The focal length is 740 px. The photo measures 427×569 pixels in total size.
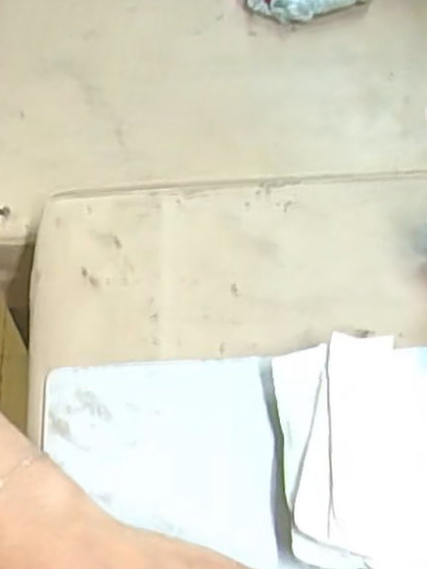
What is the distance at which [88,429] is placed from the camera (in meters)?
0.347

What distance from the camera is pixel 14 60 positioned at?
532 mm

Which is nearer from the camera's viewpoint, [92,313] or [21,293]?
[92,313]

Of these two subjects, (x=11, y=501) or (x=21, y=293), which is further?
(x=21, y=293)

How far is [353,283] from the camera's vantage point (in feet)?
1.311

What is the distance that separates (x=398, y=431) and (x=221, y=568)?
0.108 meters

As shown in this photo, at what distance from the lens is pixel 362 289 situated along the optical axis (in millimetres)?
399

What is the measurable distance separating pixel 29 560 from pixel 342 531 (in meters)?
0.129

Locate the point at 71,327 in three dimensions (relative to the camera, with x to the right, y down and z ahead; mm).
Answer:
(-74, 23, 385)

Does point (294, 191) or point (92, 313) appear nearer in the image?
point (92, 313)

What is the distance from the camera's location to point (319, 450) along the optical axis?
32.7 cm

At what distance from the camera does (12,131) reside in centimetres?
49.7

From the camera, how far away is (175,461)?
13.58 inches

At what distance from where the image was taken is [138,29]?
54.7 centimetres

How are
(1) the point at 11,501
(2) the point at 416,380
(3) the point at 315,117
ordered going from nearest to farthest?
1. (1) the point at 11,501
2. (2) the point at 416,380
3. (3) the point at 315,117

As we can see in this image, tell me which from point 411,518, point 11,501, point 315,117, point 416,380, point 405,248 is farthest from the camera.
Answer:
point 315,117

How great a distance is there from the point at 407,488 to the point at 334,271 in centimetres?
12.4

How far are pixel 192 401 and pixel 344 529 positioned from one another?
0.311ft

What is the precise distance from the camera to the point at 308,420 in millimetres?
338

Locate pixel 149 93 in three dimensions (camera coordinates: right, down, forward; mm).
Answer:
(-44, -127, 517)

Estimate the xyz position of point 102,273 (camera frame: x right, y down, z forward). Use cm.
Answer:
(-5.9, -0.5, 39.6)

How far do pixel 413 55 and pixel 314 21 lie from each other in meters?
0.072

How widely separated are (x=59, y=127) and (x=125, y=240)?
12.9 cm
